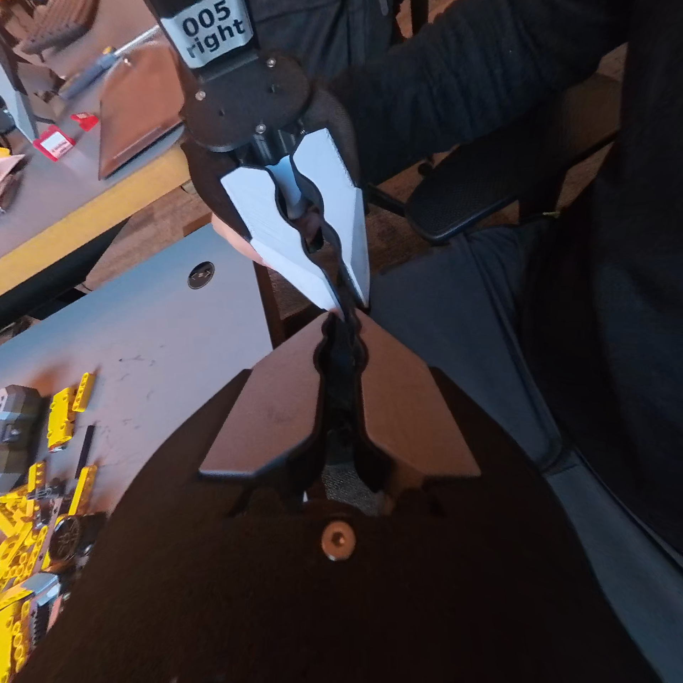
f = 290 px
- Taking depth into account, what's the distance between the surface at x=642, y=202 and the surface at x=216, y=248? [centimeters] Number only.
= 34.3
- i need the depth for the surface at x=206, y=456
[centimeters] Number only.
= 6.8
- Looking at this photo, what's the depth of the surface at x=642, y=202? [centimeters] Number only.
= 14.3
